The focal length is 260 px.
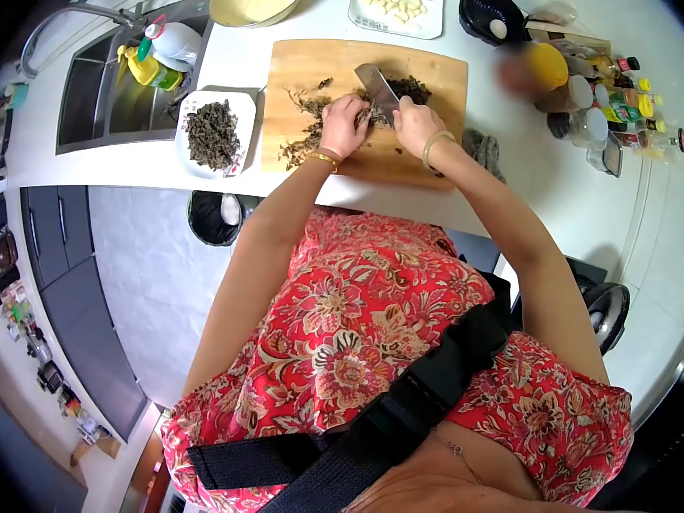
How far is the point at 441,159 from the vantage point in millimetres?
314

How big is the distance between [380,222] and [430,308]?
0.26 m

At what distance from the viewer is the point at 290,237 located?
1.054ft

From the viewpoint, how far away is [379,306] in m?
0.18

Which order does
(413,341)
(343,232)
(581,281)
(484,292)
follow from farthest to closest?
(581,281) → (343,232) → (484,292) → (413,341)

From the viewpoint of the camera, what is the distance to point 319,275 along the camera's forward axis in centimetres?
20.1

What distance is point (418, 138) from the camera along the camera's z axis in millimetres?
325

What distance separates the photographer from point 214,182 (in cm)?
50.4

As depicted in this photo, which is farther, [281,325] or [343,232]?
[343,232]

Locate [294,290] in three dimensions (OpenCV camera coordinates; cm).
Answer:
(-3.6, 2.6, 19.3)

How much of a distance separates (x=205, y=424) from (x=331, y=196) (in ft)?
1.53

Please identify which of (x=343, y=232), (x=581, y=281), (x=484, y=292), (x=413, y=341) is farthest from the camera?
(x=581, y=281)

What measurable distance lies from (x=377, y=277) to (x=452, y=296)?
5.8cm

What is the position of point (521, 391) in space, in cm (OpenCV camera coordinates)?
(11.3, 8.7, 12.2)

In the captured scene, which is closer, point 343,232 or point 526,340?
point 526,340

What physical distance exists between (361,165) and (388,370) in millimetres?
425

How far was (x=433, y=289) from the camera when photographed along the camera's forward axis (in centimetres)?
18.3

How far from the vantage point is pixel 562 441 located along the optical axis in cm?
8.6

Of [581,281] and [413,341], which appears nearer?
[413,341]

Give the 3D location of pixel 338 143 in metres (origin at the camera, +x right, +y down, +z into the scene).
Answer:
(-0.008, -0.189, 0.415)

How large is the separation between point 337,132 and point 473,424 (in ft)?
1.40

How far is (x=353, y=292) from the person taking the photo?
0.608 ft

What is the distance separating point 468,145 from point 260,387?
0.55 metres
